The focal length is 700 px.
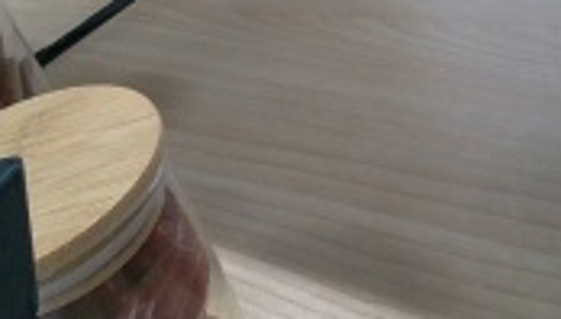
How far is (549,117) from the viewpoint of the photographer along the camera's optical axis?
250mm

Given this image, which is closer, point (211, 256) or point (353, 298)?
point (211, 256)

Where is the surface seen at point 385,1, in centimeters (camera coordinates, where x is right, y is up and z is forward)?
(5.3, 8.1, 35.8)

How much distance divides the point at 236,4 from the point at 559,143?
22.5 cm

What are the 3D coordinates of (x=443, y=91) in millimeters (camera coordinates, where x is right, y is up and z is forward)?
(65, 27, 280)

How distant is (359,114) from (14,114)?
147 millimetres

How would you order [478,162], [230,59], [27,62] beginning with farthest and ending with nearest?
[230,59] → [27,62] → [478,162]

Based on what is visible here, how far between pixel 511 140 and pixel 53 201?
166mm

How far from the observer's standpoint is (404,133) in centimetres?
26.6

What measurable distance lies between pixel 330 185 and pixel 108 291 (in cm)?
12.6

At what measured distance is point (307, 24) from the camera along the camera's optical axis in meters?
0.36

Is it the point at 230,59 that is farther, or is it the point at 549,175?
the point at 230,59

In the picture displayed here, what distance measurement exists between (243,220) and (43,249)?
0.415ft

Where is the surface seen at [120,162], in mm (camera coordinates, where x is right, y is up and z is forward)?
(-33, -1, 145)

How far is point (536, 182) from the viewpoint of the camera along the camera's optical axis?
0.23 meters

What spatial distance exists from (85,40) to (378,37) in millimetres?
194

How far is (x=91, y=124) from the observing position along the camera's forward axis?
0.16 metres

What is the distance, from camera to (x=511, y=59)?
0.28 m

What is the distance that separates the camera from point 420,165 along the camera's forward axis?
0.25 metres

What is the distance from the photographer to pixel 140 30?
41.6cm

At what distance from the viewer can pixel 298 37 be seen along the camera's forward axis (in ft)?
1.15

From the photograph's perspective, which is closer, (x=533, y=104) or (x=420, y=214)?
(x=420, y=214)

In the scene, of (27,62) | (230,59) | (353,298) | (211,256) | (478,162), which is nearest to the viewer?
(211,256)
